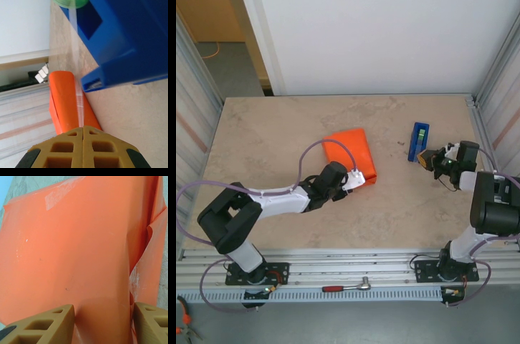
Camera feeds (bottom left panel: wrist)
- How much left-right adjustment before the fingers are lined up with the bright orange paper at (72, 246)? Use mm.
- left by 24 mm
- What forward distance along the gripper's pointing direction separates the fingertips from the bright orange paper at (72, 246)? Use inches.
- about 1.1 in
